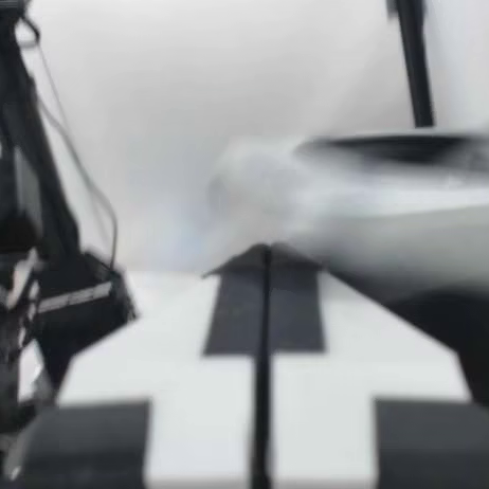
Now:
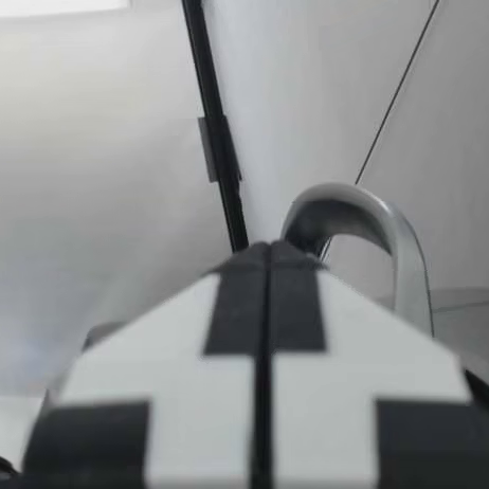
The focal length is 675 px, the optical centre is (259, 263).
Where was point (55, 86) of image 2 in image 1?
out of view
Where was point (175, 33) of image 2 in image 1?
out of view
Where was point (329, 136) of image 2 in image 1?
out of view
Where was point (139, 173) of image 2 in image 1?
[306, 15]
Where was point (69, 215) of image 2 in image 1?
[229, 69]
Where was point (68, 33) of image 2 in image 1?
out of view
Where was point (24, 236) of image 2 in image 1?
[182, 95]
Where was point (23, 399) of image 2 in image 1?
[182, 273]
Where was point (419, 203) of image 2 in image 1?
out of view
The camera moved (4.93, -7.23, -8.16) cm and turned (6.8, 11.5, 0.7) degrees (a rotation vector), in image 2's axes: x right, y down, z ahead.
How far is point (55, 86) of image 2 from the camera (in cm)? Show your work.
Match in image 1: out of view, so can't triangulate
Depth: about 84.6 cm
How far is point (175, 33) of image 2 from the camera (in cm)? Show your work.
Match in image 1: out of view, so can't triangulate
Depth: about 82.0 cm
